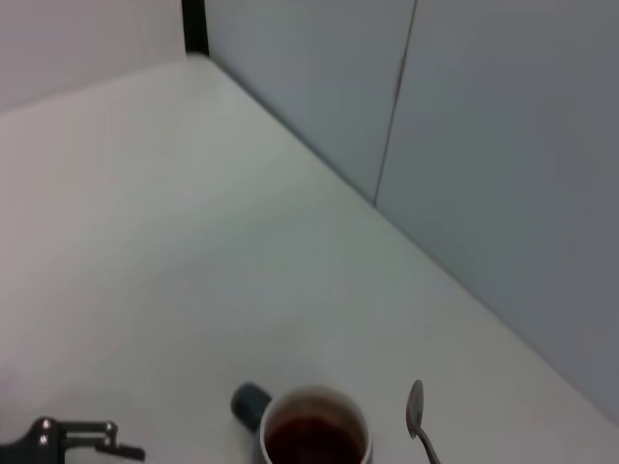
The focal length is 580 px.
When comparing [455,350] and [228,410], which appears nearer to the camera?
[228,410]

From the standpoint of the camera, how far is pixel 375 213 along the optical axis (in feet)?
2.27

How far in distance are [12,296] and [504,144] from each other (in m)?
0.48

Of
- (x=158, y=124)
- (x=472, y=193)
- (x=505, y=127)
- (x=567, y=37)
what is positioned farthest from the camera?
(x=158, y=124)

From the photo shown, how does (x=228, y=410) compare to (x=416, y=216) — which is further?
(x=416, y=216)

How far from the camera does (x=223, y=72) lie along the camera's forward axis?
87.4 cm

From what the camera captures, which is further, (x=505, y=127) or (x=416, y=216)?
(x=416, y=216)

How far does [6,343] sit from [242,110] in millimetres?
426

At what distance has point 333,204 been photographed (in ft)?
2.30

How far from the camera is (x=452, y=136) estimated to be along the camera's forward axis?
0.53 m

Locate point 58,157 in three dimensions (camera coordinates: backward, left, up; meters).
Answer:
(-0.722, 0.314, 0.093)

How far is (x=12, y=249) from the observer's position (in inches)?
24.36

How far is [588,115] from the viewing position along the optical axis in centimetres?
41.4

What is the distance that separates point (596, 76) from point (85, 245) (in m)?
0.51

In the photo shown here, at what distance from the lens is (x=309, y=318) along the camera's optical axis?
0.58 m

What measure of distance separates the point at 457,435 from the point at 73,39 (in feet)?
2.15

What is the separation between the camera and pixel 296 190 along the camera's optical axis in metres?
0.71

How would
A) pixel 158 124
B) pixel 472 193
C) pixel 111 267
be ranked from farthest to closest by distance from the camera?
1. pixel 158 124
2. pixel 111 267
3. pixel 472 193

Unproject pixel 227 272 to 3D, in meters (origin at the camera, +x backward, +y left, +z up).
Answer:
(-0.619, 0.093, -0.041)

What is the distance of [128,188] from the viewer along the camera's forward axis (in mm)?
694

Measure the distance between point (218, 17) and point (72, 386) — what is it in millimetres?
532

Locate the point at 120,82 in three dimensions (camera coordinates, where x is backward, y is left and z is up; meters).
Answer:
(-0.839, 0.278, 0.215)

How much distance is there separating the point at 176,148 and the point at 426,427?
45.6cm
